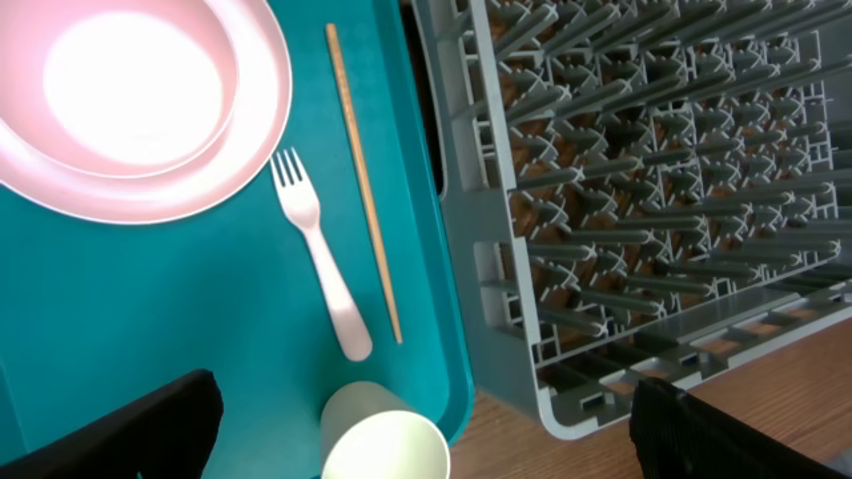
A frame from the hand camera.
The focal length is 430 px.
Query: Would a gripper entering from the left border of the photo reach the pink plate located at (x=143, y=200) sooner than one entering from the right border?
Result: yes
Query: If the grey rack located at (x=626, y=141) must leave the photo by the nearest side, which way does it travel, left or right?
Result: right
